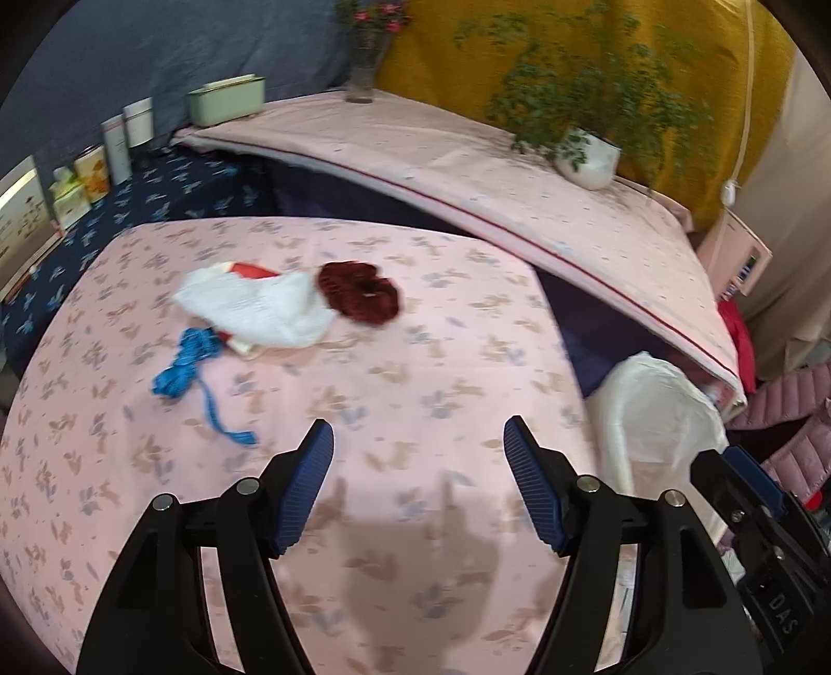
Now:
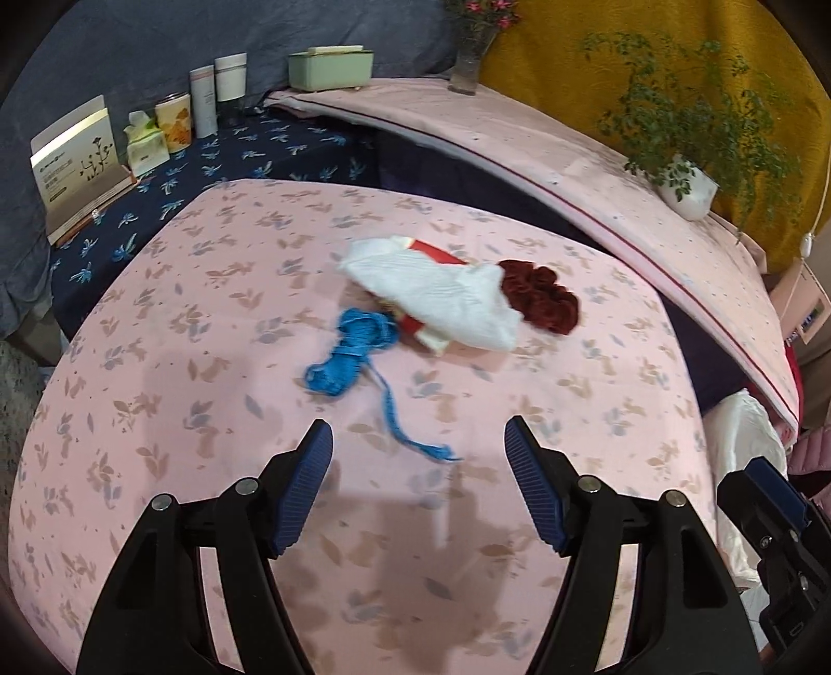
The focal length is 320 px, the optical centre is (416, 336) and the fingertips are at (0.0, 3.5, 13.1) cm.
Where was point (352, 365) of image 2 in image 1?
[183, 373]
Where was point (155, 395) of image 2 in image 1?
[73, 414]
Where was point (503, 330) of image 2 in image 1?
[287, 329]
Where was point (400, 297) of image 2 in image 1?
[207, 315]
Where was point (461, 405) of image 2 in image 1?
[269, 398]
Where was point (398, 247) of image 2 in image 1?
[216, 273]
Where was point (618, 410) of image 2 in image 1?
[443, 392]
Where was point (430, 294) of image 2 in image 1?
[230, 308]
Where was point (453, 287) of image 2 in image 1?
[249, 299]
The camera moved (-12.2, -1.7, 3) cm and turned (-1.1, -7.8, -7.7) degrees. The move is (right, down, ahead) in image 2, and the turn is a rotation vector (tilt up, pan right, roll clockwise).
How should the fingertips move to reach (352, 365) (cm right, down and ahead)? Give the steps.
In image 1: (183, 373)
Lens distortion: too large to triangulate
Estimated depth ~ 20.4 cm
Right of the camera = (x - centre x) * depth / focal length = (352 - 416) * 20.4 / 320 = -4.1 cm
Down from the camera = (y - centre y) * depth / focal length = (365 - 336) * 20.4 / 320 = 1.8 cm
Offset = (right, down, depth) - fingertips = (-4.1, 1.8, 20.4) - (0.0, 3.5, 13.1) = (-4.1, -1.7, 7.3) cm
Is that point where the fingertips would close? no
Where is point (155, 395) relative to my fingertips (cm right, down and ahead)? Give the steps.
In image 1: (73, 414)
Lens distortion: large, but it mostly cancels out here
With the camera's turn undone = (73, 414) rotated by (1.1, 7.8, 7.7) degrees = (150, 360)
Parallax in y = 360 - 395 = -35 px
Pixels from centre = 360 - 336 = 24 px
Depth = (focal length * move down - pixels from centre * move ahead) / parallax = (320 * (-1.7) - 24 * 3) / (-35) = (-544 - 72) / (-35) = -616 / (-35) = 17.6 cm
Right of the camera ~ -19.4 cm
Down from the camera ~ 4.4 cm
Offset = (right, down, depth) - fingertips = (-19.4, 4.4, 17.6) - (0.0, 3.5, 13.1) = (-19.4, 0.9, 4.5) cm
Is that point where the fingertips would close? no
